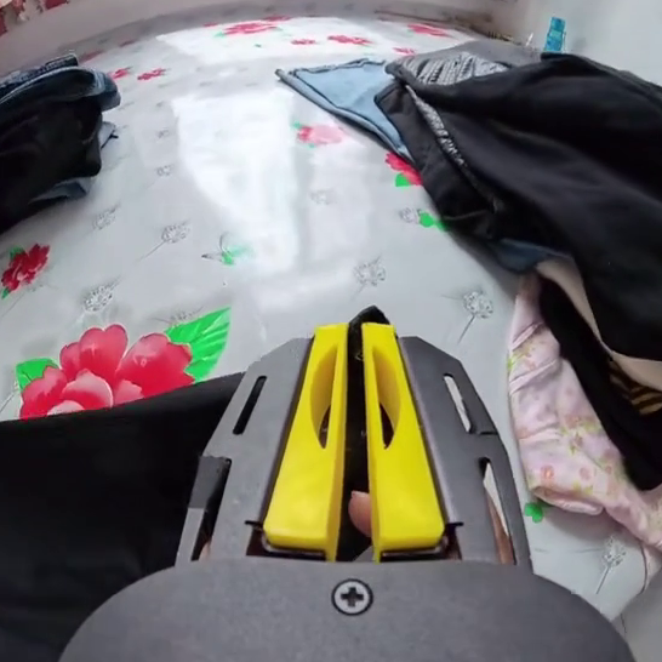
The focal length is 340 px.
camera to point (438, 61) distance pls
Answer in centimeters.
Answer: About 53.7 centimeters
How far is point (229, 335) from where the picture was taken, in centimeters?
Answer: About 35.3 centimeters
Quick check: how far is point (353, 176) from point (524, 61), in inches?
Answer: About 13.9 inches
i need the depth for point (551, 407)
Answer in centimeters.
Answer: About 31.7 centimeters
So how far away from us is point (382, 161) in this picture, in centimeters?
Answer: About 53.9 centimeters
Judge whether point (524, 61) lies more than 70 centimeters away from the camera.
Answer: Nope
